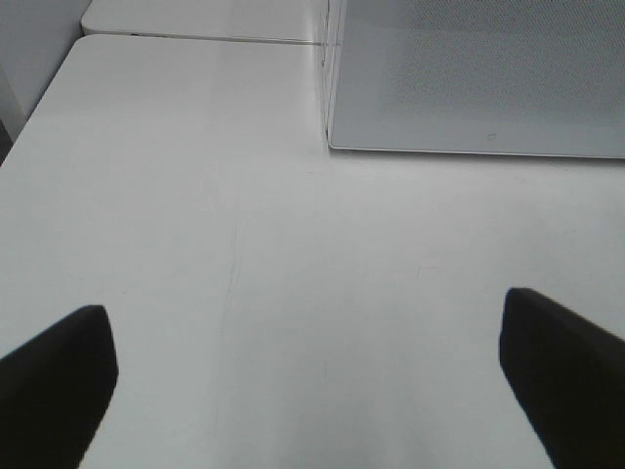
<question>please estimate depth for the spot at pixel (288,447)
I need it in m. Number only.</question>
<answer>0.339</answer>
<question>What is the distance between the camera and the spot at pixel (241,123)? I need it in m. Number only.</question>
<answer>0.586</answer>
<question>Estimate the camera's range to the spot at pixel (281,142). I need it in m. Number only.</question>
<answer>0.566</answer>
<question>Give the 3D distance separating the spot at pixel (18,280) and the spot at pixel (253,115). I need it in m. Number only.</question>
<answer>0.310</answer>
